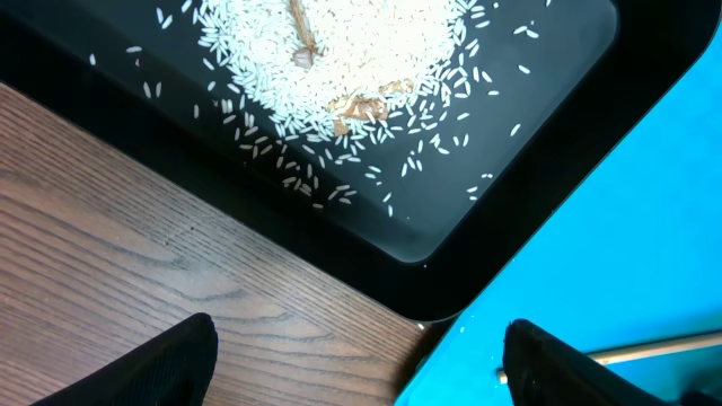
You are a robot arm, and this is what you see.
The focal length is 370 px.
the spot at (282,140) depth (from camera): 18.3 cm
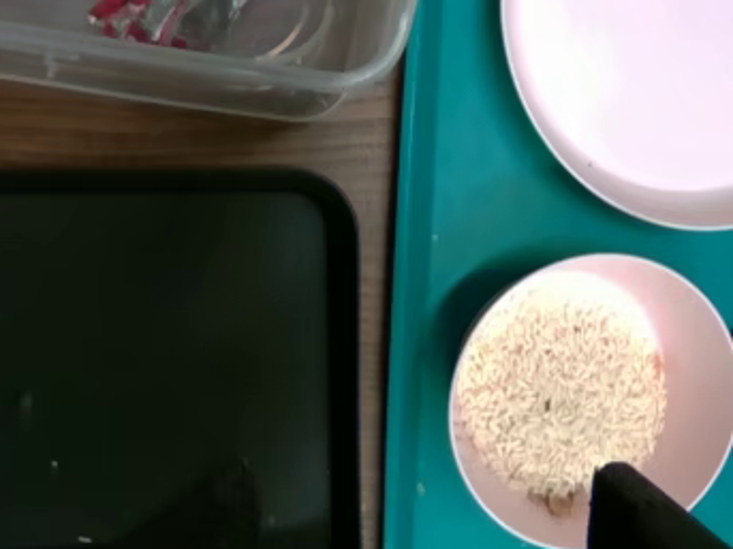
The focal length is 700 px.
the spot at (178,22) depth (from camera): 24.1 cm
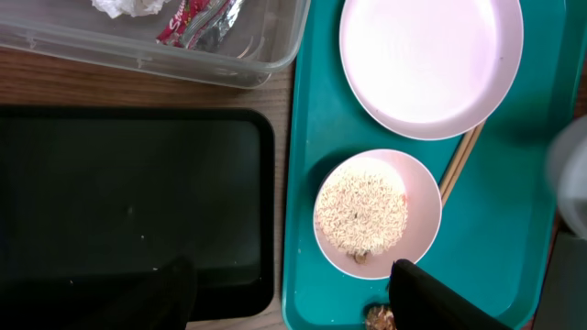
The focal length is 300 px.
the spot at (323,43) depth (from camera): 28.4 cm
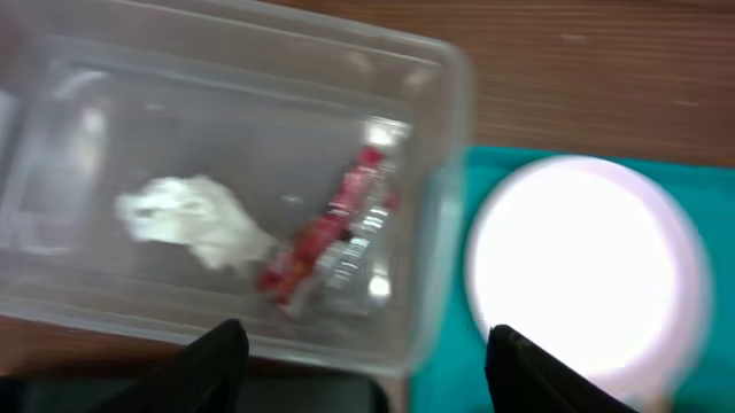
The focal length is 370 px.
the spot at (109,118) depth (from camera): 29.6 cm
